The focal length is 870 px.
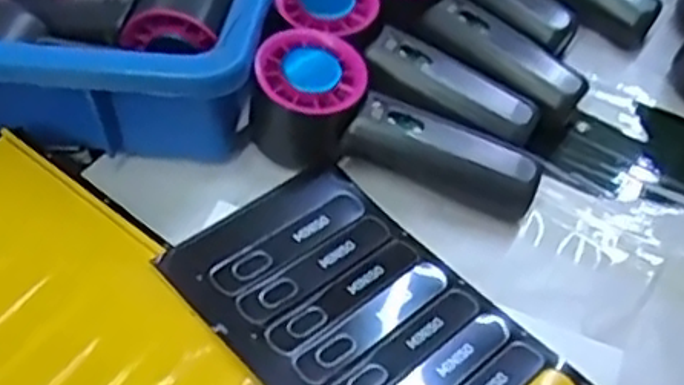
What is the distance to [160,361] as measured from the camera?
0.357 metres

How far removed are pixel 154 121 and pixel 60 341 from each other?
0.139 meters

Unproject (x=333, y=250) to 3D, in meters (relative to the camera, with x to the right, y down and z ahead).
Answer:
(-0.004, 0.029, 0.425)

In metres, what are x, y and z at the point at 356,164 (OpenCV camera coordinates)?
(0.007, -0.014, 0.454)

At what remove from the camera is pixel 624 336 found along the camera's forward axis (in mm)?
411

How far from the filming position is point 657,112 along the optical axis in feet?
1.720

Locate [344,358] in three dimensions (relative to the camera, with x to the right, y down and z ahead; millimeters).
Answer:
(1, 74, 383)

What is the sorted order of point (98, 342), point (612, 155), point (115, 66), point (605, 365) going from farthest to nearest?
1. point (612, 155)
2. point (115, 66)
3. point (605, 365)
4. point (98, 342)

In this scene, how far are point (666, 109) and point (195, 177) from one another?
0.283m

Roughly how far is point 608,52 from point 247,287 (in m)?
0.283

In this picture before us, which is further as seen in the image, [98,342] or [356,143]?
[356,143]

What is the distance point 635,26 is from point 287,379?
1.058ft

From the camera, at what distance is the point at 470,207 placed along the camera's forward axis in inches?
17.94

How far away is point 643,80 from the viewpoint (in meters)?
0.529

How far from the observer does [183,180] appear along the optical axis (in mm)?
460

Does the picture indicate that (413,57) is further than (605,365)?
Yes

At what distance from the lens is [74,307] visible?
13.82 inches

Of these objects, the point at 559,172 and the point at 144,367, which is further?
the point at 559,172

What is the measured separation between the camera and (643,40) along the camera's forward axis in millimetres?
552

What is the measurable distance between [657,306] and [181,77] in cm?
26.3

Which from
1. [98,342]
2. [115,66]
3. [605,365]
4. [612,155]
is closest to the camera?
[98,342]

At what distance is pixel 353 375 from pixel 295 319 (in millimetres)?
38

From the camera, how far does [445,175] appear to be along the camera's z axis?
449mm
